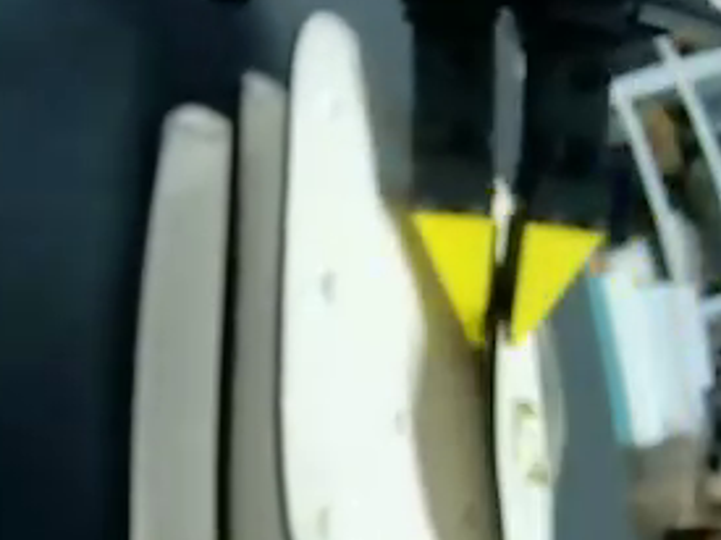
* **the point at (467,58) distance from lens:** 132 mm
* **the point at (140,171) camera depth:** 151 mm
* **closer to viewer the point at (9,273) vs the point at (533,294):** The point at (9,273)
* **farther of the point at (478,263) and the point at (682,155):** The point at (682,155)
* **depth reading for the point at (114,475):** 115 mm
